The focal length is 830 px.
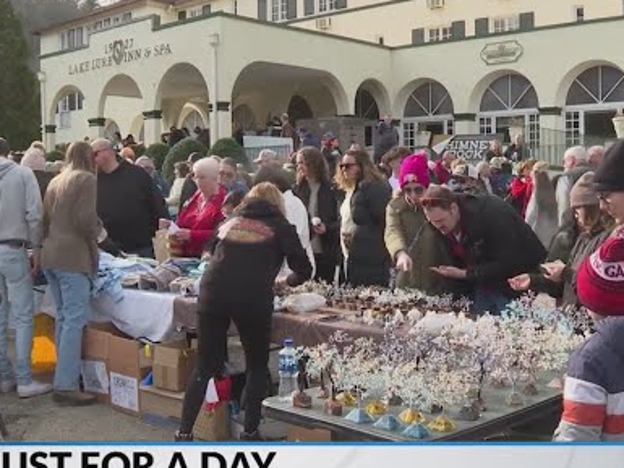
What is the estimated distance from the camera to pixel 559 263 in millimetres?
4132

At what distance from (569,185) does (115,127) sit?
3144mm

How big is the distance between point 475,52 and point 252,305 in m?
2.00

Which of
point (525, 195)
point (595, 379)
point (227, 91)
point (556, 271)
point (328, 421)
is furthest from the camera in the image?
point (525, 195)

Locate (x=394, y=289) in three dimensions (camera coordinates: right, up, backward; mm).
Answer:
(500, -333, -5002)

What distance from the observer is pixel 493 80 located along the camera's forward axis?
17.7ft

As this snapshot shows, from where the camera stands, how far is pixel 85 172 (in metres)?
5.60

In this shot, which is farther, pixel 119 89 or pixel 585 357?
pixel 119 89

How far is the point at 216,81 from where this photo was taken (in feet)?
17.5

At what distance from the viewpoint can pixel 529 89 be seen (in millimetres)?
5074

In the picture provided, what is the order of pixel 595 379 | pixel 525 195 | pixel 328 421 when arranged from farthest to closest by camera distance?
pixel 525 195
pixel 328 421
pixel 595 379

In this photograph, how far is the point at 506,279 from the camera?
177 inches

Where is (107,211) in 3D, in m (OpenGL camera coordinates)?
(-1.57, 0.17, -6.56)

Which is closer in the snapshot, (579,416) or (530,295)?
(579,416)

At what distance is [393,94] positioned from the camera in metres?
5.36

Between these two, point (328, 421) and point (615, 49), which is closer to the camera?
point (328, 421)

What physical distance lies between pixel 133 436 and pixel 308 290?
4.53 ft

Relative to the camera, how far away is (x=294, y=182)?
21.0 feet

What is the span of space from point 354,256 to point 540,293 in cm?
175

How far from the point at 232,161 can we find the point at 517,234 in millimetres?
2014

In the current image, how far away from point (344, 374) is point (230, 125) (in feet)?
8.75

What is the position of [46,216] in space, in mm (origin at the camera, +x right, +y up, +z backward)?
(-1797, 116, -5801)

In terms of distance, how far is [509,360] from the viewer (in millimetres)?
3420
